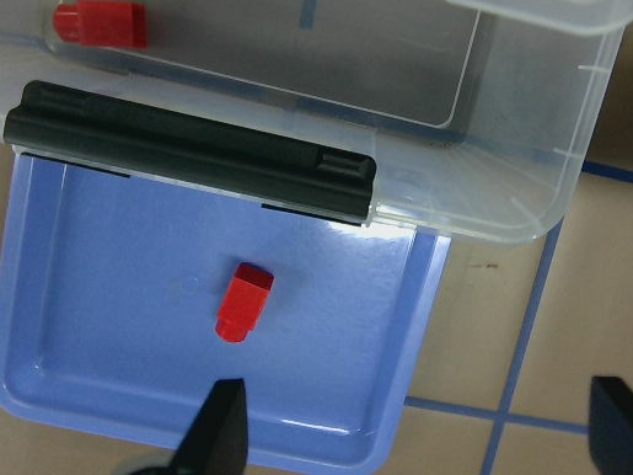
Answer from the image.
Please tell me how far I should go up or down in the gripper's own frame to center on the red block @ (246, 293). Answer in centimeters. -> Down 6.0 centimeters.
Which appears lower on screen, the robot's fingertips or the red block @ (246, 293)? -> The robot's fingertips.
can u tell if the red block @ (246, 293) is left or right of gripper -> Left.
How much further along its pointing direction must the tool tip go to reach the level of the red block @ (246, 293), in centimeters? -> 28.2 centimeters.
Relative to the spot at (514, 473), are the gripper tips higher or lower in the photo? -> Higher.
